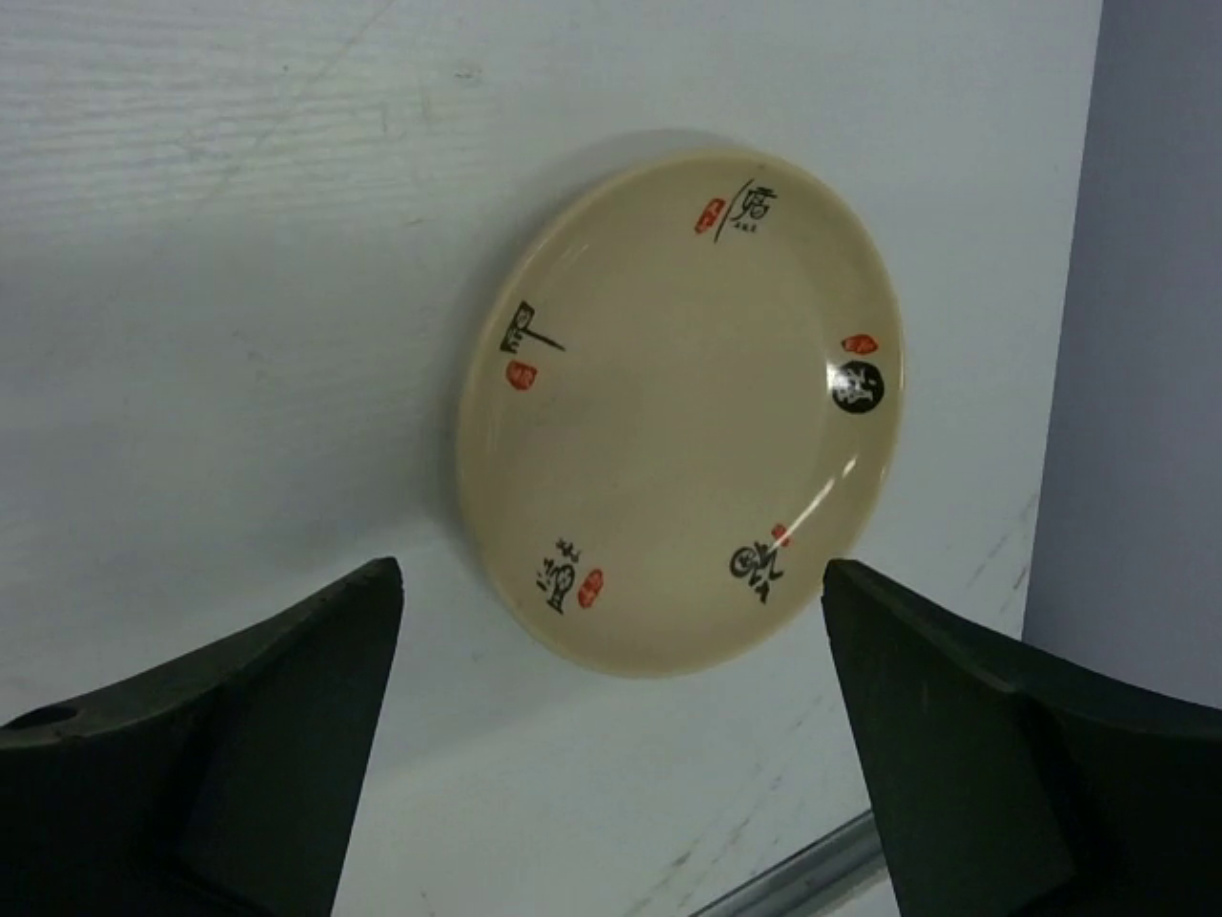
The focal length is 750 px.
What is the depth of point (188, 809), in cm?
7.6
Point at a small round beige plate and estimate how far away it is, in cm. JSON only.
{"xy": [678, 402], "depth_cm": 21.9}
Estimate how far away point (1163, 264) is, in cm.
31.0
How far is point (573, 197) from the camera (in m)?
0.192
